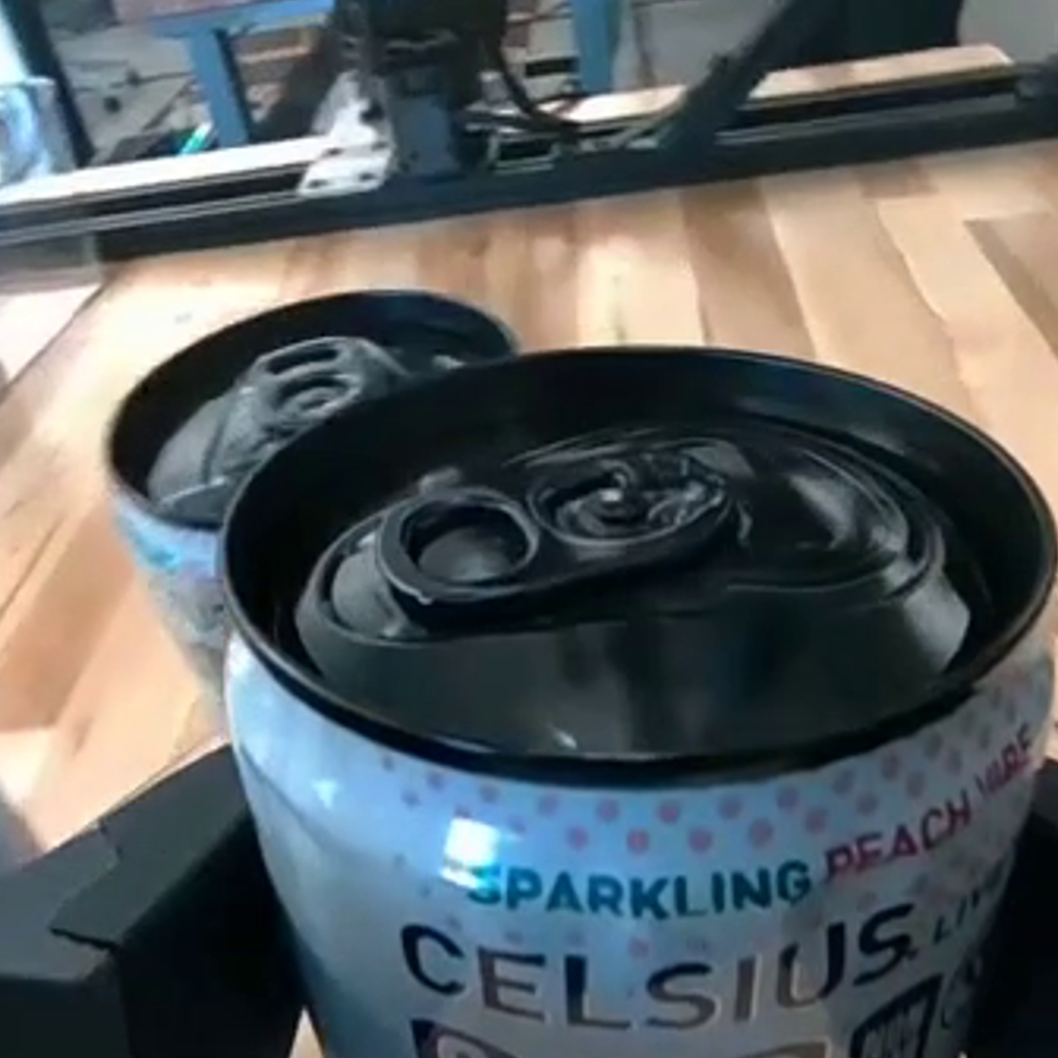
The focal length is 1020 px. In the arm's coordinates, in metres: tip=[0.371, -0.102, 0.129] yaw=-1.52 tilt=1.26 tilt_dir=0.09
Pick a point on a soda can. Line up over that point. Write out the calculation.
Soda can: pixel (637, 596)
Going straight down, the gripper lands at: (627, 750)
Offset right in the image ≈ 0.002 m
Offset up in the image ≈ -0.019 m (measured parallel to the ground, though from here the point appears above the landing spot)
Image right, in the arm's axes = (cos(yaw), sin(yaw)) = (cos(-1.52), sin(-1.52)) = (0.051, -0.999)
Image up, in the arm's axes = (-sin(yaw), cos(yaw)) = (0.999, 0.051)
Move = offset right · image right + offset up · image up = 0.002 · (0.051, -0.999) + (-0.019) · (0.999, 0.051) = (-0.019, -0.003) m
New position = tip + move = (0.371, -0.102) + (-0.019, -0.003) = (0.352, -0.105) m
Distance to move = √((-0.019)² + (-0.003)²) = 0.019 m
Lined up before the move (within 0.02 m)? 0.019 < 0.02, so yes
